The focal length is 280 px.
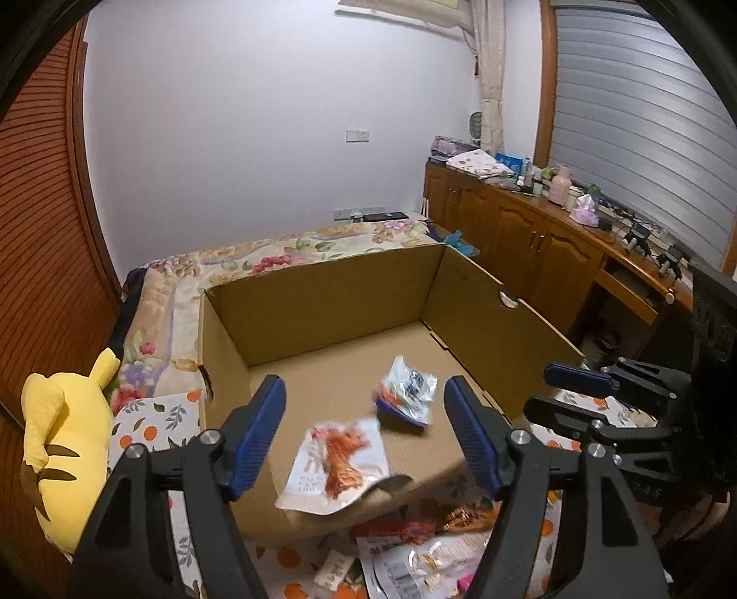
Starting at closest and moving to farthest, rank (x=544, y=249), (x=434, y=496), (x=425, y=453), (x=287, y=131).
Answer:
(x=434, y=496) < (x=425, y=453) < (x=544, y=249) < (x=287, y=131)

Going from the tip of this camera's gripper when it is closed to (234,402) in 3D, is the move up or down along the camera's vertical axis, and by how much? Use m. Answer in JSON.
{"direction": "down", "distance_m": 0.053}

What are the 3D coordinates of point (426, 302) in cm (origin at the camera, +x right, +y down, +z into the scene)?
(8.8, -0.5, 40.8)

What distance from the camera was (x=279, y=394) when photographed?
0.362ft

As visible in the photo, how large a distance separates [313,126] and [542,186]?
154.1 cm

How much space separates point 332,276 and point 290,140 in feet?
5.63

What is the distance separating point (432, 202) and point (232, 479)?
2314mm

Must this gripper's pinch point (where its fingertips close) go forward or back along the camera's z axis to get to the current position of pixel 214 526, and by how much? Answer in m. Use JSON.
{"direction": "back", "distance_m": 0.089}

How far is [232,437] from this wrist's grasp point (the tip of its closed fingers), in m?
0.07

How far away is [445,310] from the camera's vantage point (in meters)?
0.38

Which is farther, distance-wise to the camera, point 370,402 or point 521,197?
point 521,197

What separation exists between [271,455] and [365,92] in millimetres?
2080

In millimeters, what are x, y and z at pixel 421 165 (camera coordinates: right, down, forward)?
(439, -1125, 2047)

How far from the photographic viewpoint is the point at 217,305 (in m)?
0.27

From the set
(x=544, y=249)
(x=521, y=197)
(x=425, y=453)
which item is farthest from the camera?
(x=521, y=197)

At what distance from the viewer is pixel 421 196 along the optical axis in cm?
222.4

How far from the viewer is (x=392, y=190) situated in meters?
2.10

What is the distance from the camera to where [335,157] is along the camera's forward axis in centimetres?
178.1

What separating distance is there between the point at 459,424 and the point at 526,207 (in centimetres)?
158.3

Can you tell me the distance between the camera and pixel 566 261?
1136 millimetres

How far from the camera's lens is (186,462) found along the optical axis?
0.06 metres

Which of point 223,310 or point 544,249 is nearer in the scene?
point 223,310

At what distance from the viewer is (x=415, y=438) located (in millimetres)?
268

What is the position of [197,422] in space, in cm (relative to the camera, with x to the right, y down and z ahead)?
(-19.4, 13.4, 26.5)

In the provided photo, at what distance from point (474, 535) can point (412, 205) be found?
2.35 metres

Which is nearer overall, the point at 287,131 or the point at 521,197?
the point at 521,197

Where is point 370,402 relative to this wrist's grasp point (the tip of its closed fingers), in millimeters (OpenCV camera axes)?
(4, 74, 176)
